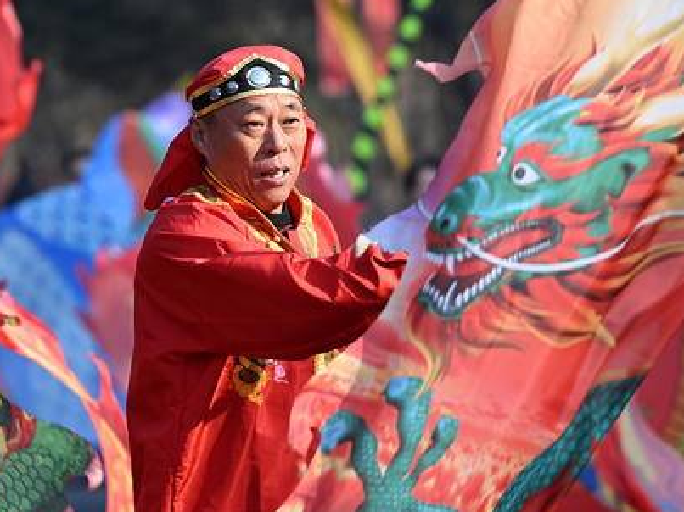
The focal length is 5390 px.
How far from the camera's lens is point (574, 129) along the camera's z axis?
9.31m

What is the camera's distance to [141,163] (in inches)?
1281

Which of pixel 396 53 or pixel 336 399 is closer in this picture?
pixel 336 399

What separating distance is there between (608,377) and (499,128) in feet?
1.54

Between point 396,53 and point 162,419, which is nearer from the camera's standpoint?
point 162,419

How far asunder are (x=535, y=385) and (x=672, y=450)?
1070 cm

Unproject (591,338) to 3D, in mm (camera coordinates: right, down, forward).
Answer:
(428, 141, 9265)

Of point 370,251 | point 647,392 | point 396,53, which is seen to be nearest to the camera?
point 370,251

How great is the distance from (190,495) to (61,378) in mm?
4801

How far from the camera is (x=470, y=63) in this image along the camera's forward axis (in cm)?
945

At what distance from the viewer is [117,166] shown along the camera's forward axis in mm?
31646

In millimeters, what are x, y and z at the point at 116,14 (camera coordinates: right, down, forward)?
(-3300, -3537, 78778)

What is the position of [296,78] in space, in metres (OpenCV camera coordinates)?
(-0.08, -0.32, 9.58)

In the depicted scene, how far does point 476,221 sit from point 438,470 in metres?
0.47

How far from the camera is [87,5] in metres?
77.9

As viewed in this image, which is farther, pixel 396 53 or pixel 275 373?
pixel 396 53

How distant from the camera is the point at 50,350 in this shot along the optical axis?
1432cm

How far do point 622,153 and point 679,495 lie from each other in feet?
32.9

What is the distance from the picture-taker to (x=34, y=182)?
135 ft

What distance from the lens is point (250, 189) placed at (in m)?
9.55

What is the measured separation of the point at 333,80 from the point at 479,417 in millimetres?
41203

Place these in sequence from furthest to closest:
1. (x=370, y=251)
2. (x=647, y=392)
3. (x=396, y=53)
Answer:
(x=396, y=53) → (x=647, y=392) → (x=370, y=251)

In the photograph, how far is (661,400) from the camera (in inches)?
851
